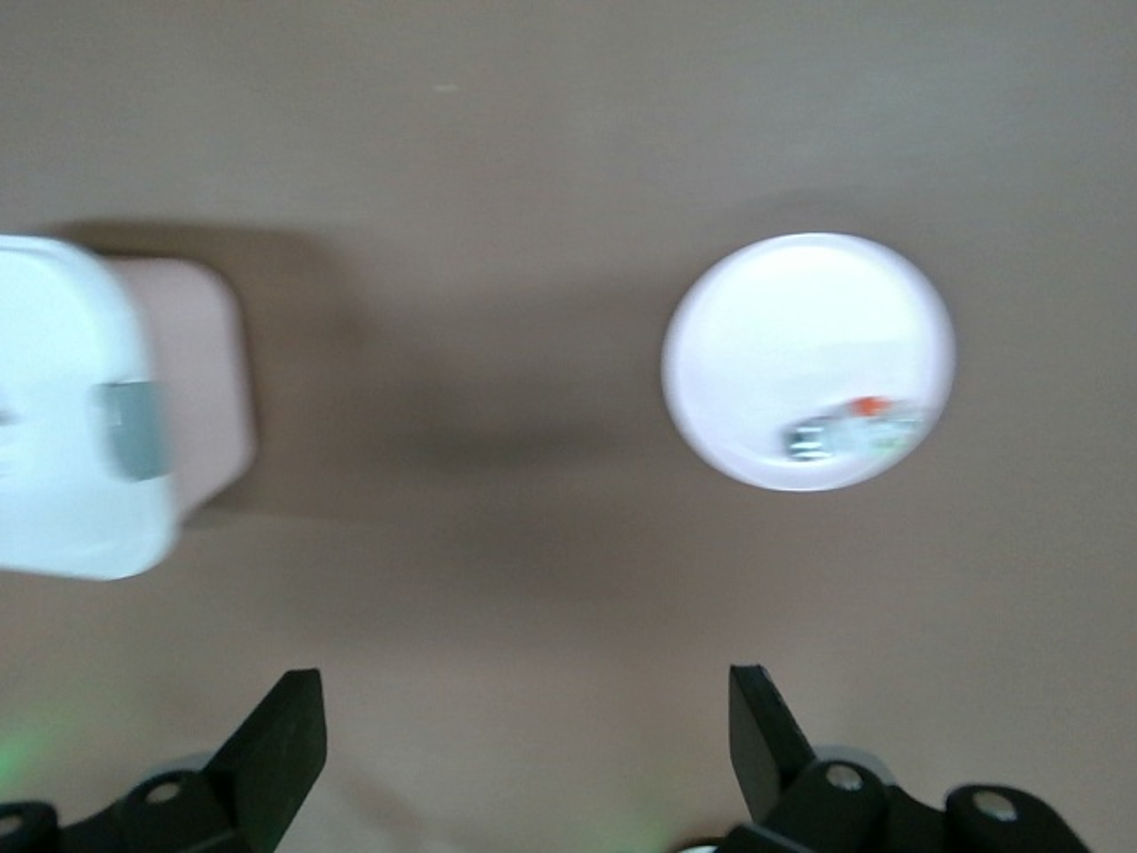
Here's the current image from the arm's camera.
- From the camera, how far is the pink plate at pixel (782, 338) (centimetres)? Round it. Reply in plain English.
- The pink plate at pixel (782, 338) has a depth from the camera of 49 centimetres.
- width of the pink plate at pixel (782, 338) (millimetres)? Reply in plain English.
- The real-world width of the pink plate at pixel (782, 338) is close to 204 millimetres.
